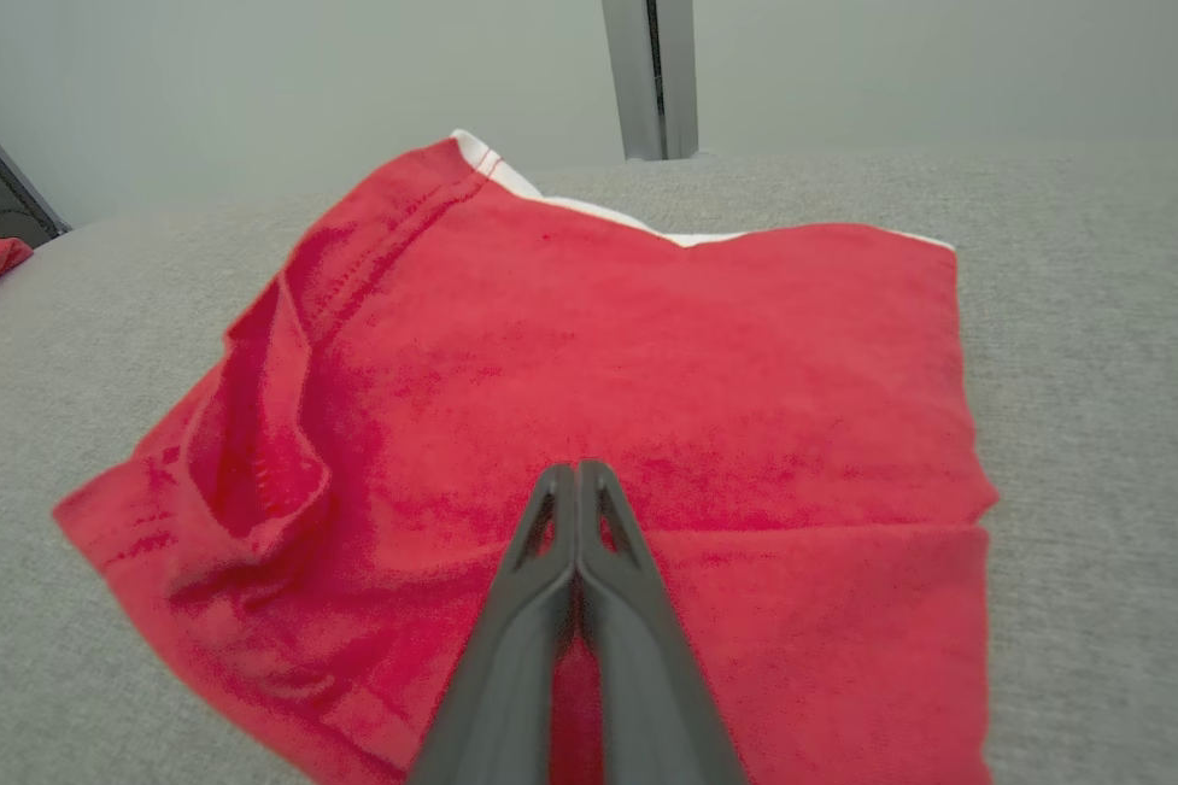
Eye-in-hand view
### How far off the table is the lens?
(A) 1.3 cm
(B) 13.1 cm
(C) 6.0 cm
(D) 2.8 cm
(B) 13.1 cm

